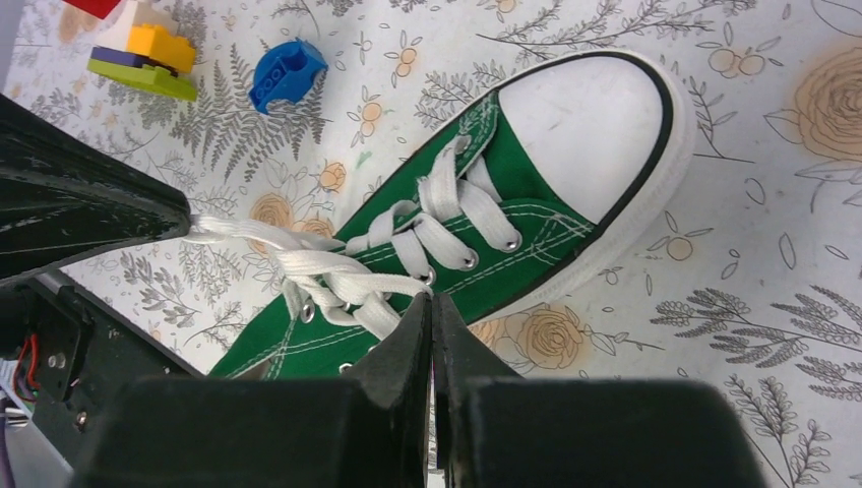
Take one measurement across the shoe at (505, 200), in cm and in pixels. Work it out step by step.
Physical size ≈ 20.5 cm
Edges: (267, 307), (694, 117)
Size in pixels = √((694 − 267)² + (307 − 117)²) = 467 px
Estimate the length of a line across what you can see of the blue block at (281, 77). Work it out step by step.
Physical size ≈ 5.2 cm
Edges: (254, 105), (312, 47)
Size in pixels = √((312 − 254)² + (105 − 47)²) = 82 px
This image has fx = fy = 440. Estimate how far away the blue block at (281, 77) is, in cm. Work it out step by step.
Distance from the camera = focal length × physical size / size in pixels = 440 × 5.2 / 82 = 27.9 cm
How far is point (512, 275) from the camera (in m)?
0.169
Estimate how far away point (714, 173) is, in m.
0.173
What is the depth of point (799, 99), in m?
0.162
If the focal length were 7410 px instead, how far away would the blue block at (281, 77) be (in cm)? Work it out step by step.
Distance from the camera = focal length × physical size / size in pixels = 7410 × 5.2 / 82 = 469.9 cm
